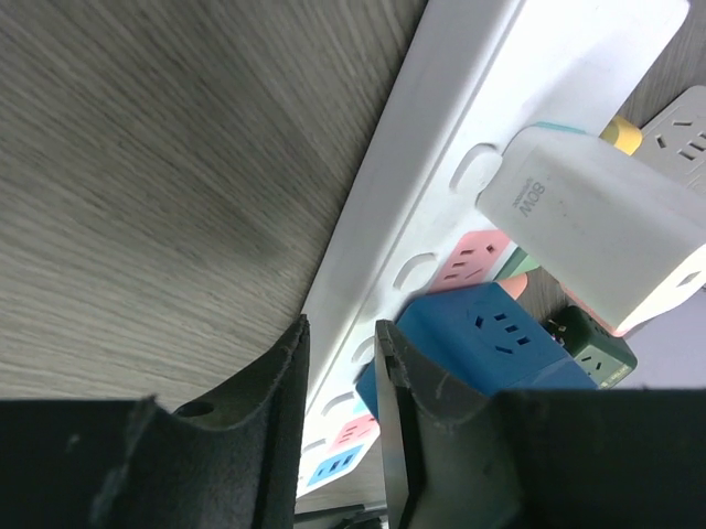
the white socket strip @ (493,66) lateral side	right
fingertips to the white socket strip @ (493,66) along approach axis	21mm
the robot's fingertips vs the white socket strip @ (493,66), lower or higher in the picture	lower
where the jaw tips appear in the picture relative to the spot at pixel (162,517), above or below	above
